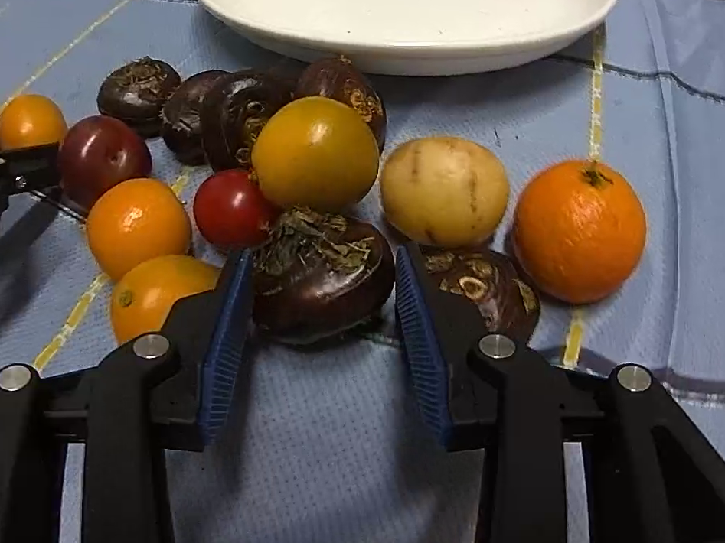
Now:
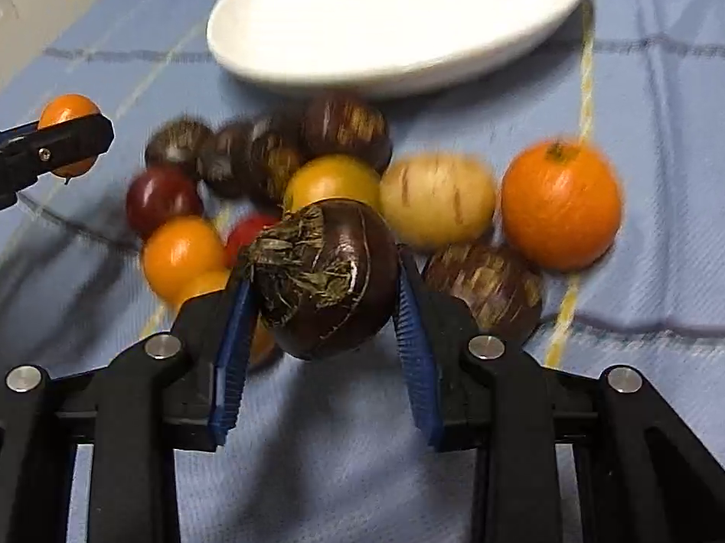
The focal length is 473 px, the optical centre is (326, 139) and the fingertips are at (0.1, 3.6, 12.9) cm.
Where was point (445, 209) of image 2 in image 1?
[459, 193]
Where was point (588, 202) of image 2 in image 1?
[618, 235]
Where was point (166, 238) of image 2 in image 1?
[117, 201]
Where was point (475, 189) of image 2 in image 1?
[494, 179]
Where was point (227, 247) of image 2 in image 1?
[190, 217]
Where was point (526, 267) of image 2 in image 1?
[522, 279]
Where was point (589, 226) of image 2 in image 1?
[615, 261]
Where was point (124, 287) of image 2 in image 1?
[54, 248]
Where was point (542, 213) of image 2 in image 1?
[568, 237]
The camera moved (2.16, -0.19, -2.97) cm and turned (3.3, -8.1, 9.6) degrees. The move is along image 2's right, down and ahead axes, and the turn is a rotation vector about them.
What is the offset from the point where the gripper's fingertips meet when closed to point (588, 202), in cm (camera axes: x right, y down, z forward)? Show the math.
Match in image 1: (618, 235)
Lens distortion: too large to triangulate
Depth ≈ 13.0 cm
Right of the camera ≈ 8.1 cm
Down from the camera ≈ 2.0 cm
Offset = (right, down, depth) - fingertips = (8.1, 2.0, 13.0) - (0.1, 3.6, 12.9) = (8.0, -1.6, 0.1) cm
If I closed now, would that point be between the fingertips? no
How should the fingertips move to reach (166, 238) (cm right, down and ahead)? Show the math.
Match in image 1: (117, 201)
Lens distortion: large, but it mostly cancels out here
Corrected for the turn = (117, 201) rotated by (-3.3, 8.1, -9.6) degrees = (205, 253)
Disparity in x = 205 - 166 = 39 px
Pixels from centre = 205 - 326 = -121 px
Depth = (focal length * move right - pixels from centre * move ahead) / disparity = (473 * 2.16 - (-121) * (-2.97)) / 39 = (1021.68 - 359.37) / 39 = 662.31 / 39 = 17.0 cm
Right of the camera ≈ -6.1 cm
Down from the camera ≈ 3.8 cm
Offset = (right, down, depth) - fingertips = (-6.1, 3.8, 17.0) - (0.1, 3.6, 12.9) = (-6.2, 0.2, 4.1) cm
If I closed now, would that point be between the fingertips? no
